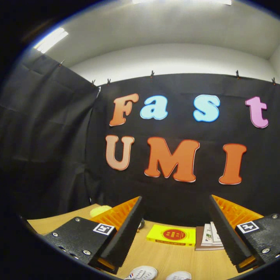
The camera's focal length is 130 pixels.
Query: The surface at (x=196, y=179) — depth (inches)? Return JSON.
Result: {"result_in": 28}
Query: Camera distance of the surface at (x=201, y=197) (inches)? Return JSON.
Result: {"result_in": 26}
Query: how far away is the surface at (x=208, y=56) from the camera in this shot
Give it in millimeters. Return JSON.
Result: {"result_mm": 1014}
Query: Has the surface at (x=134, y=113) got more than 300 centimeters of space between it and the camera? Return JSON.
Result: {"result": false}
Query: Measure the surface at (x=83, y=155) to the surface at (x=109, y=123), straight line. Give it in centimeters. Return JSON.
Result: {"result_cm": 45}
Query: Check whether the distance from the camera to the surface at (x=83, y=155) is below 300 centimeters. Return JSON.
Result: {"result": true}
